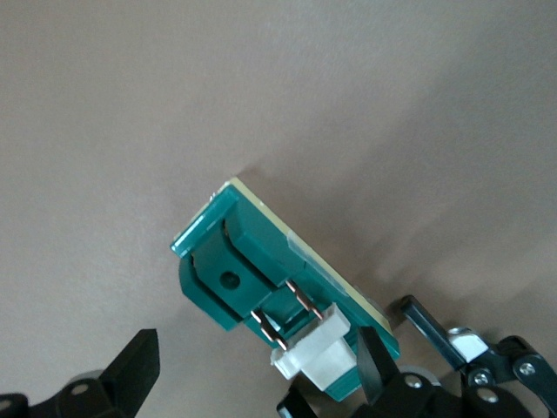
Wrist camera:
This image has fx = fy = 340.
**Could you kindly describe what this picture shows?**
A teal plastic device with a white part and two metal prongs sits on a plain grey surface, with black gripper fingers at the lower edge of the view.

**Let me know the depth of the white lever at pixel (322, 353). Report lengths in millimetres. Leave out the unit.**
147

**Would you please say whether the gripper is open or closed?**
The gripper is open.

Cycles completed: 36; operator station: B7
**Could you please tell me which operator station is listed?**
Station B7

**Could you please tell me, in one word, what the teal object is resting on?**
Surface

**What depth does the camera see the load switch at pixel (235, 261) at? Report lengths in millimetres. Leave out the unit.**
137

